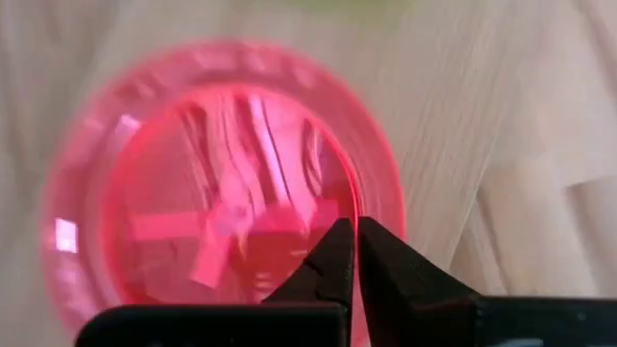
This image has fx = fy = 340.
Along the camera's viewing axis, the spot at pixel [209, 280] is 160 millimetres out.
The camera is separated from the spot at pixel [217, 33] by 172 millimetres.
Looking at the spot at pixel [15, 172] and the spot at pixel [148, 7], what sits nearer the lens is the spot at pixel [148, 7].
